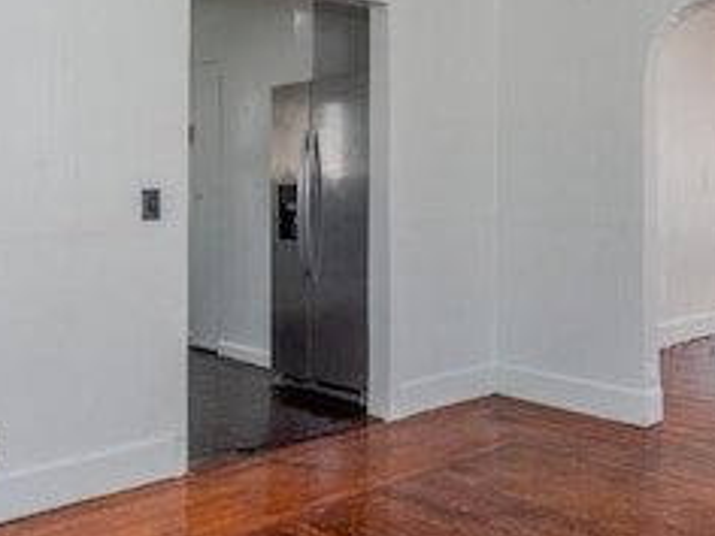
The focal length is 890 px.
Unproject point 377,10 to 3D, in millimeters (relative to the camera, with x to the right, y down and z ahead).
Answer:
(117, -1461, 4871)

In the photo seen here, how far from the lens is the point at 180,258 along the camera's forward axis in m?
4.01

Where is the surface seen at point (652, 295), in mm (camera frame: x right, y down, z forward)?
(1646, 137, 4894)

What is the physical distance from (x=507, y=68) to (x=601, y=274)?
55.5 inches

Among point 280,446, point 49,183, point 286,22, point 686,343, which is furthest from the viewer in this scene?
point 686,343

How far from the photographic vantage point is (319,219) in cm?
545

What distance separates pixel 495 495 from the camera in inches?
151

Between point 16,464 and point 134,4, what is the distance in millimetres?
1926

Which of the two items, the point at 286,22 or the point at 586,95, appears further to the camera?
the point at 286,22

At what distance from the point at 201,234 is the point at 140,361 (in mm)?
2970

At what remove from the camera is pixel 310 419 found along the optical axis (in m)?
5.02

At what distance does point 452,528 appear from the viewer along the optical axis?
3.48 meters

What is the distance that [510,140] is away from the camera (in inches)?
214

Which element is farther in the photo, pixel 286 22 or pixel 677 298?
pixel 677 298

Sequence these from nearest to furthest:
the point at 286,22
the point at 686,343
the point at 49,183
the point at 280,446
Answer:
the point at 49,183, the point at 280,446, the point at 286,22, the point at 686,343

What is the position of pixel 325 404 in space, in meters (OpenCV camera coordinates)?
(-0.17, 0.78, 5.34)

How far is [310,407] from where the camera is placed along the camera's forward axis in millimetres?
5275

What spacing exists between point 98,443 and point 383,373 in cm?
173

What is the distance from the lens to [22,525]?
3.57 m

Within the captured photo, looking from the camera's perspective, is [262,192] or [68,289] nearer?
[68,289]

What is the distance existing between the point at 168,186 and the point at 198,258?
9.73 feet

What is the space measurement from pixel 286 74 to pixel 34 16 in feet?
8.51

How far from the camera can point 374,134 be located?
16.3ft
